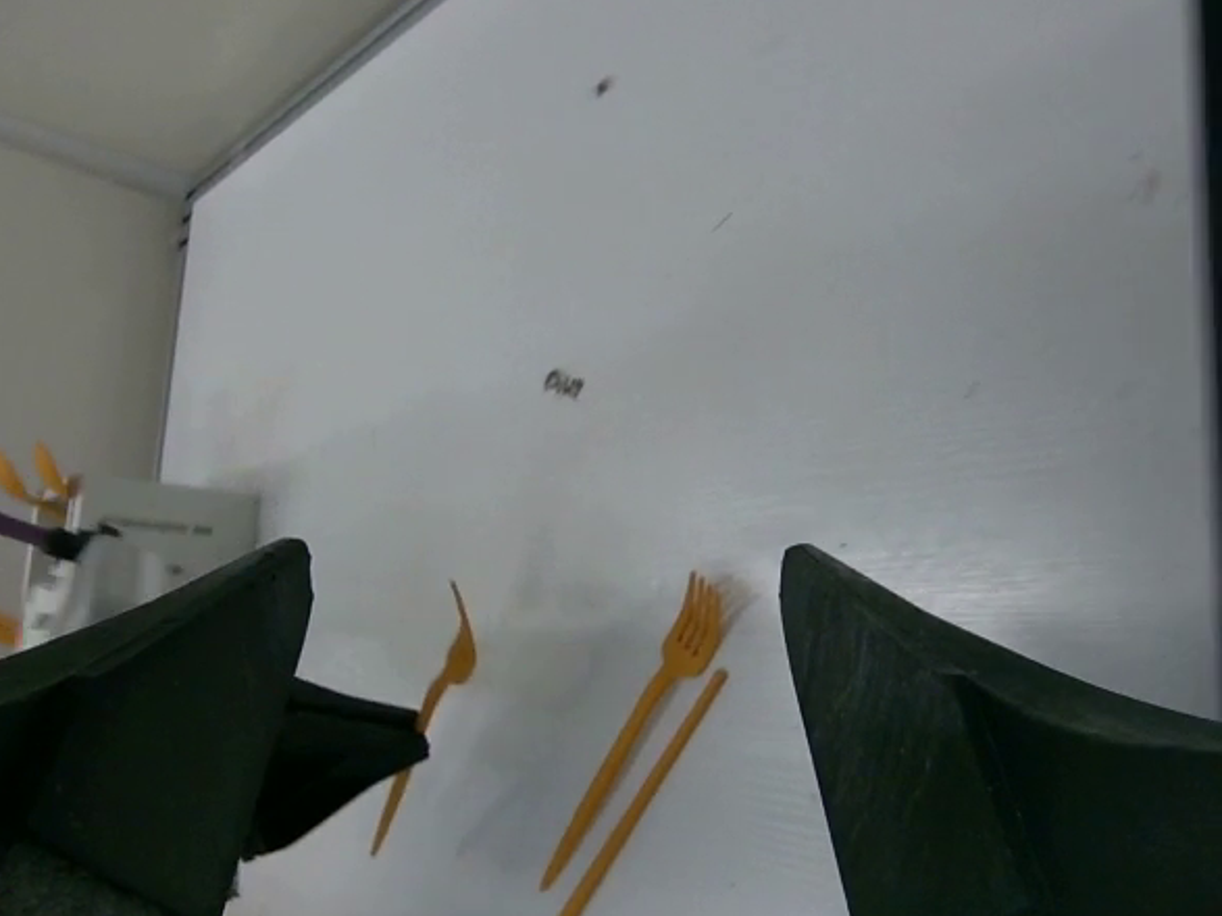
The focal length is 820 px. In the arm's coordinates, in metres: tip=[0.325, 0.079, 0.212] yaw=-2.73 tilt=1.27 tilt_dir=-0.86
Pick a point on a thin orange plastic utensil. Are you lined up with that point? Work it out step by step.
Thin orange plastic utensil: pixel (590, 881)
Spot straight below the gripper: (943, 618)
Error right in the picture ≈ -0.167 m
Error up in the picture ≈ -0.107 m
Picture right, in the arm's axes = (cos(yaw), sin(yaw)) = (cos(-2.73), sin(-2.73)) = (-0.916, -0.400)
Picture up, in the arm's axes = (-sin(yaw), cos(yaw)) = (0.400, -0.916)
Move = error right * picture right + error up * picture up = -0.167 * (-0.916, -0.400) + (-0.107) * (0.400, -0.916) = (0.110, 0.165) m
Target = tip + move = (0.325, 0.079) + (0.110, 0.165) = (0.435, 0.244) m
Distance to move = sqrt(0.110^2 + 0.165^2) = 0.198 m
Lined up (within 0.02 m)? 0.198 >= 0.02, so no
